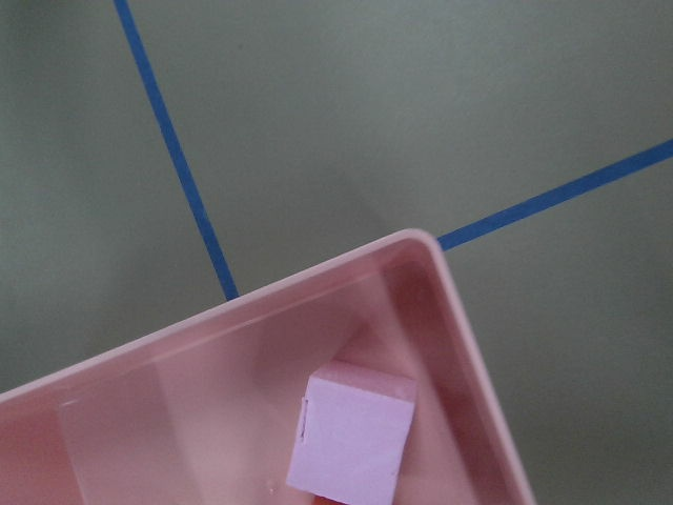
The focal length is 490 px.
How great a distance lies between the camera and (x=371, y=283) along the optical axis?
323mm

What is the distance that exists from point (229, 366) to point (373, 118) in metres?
0.199

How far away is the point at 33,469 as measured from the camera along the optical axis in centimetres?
34.0

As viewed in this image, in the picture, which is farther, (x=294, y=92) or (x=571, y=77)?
(x=294, y=92)

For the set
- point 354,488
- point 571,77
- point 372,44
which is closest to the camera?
point 354,488

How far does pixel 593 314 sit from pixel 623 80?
14.6 centimetres

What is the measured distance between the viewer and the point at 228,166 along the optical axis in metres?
0.348

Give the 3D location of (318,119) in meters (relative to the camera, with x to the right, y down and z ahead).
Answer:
(-0.013, -0.091, 0.336)

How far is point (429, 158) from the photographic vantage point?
1.053ft

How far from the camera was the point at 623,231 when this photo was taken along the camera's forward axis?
298 millimetres

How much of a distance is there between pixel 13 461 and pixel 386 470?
26.3 centimetres

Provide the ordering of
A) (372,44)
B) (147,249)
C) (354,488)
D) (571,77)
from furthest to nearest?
(147,249), (372,44), (571,77), (354,488)

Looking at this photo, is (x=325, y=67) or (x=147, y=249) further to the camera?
(x=147, y=249)

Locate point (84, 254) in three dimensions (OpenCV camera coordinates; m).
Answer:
(-0.191, 0.003, 0.368)

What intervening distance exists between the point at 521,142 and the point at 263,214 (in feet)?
0.584

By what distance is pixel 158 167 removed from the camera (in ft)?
1.176

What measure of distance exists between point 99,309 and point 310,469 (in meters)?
0.210

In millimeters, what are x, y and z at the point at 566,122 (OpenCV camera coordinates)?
(145, -81, 305)

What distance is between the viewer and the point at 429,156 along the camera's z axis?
0.321 metres

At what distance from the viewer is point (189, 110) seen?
1.165 feet

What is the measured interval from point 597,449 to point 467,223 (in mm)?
160

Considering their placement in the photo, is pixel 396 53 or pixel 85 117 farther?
pixel 85 117

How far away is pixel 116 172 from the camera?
0.365 m
